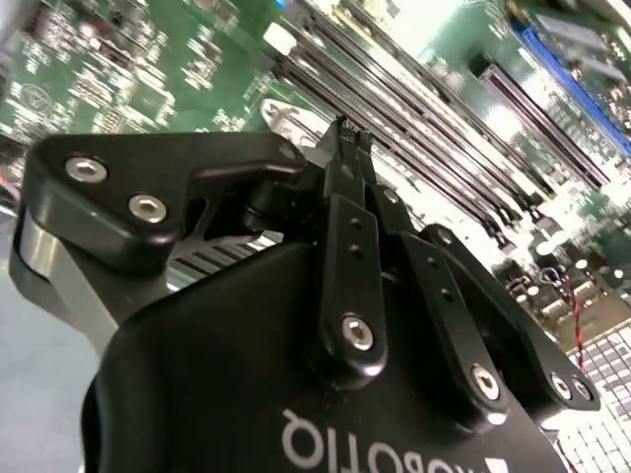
Q1. Which one is less deep in the scene, the surface at column 178, row 114 or the surface at column 48, row 365?
A1. surface at column 178, row 114

Q2. Guess how far the surface at column 567, row 241 is from the lens. In mm, please.
A2. 218

Q3. Tell me how far into the scene the surface at column 381, row 181 sits, measured from the camera. In mm, please.
A3. 191

Q4. Tell me: the surface at column 630, row 88 or the surface at column 573, row 422, which is nearer the camera?
A4. surface at column 573, row 422

